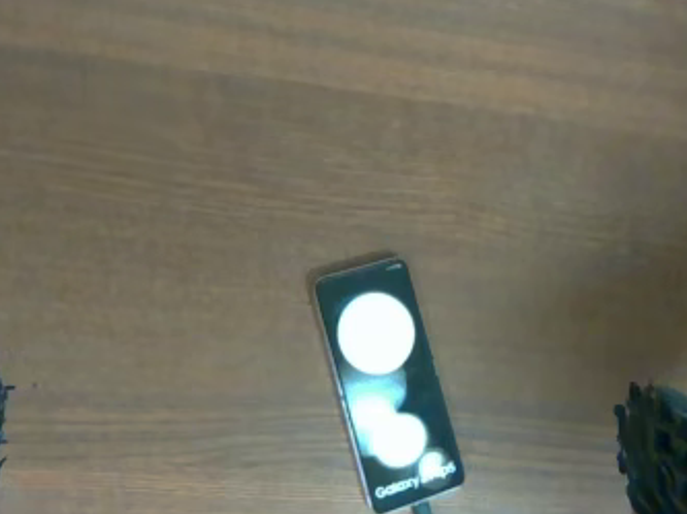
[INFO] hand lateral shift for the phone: Right 0.043m.
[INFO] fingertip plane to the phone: 0.291m.
